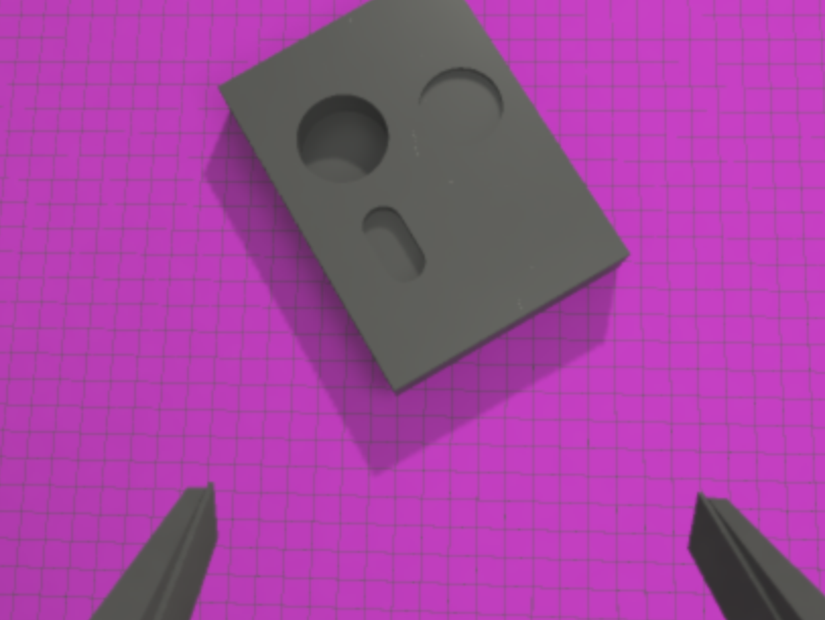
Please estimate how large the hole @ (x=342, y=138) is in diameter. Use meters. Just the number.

0.044

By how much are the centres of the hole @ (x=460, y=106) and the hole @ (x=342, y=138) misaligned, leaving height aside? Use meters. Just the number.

0.058

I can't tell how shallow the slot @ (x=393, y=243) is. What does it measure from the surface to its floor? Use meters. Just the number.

0.006

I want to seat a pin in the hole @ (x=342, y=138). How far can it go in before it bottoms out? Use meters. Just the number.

0.019

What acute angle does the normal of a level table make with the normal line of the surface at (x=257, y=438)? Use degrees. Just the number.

0

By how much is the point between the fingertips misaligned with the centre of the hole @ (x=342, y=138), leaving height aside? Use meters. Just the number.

0.168

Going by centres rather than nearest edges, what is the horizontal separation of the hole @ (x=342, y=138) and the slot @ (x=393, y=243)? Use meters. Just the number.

0.057

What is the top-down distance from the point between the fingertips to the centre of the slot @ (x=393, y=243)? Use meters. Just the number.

0.112

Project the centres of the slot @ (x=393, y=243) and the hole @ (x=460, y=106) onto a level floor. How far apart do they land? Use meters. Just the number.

0.074

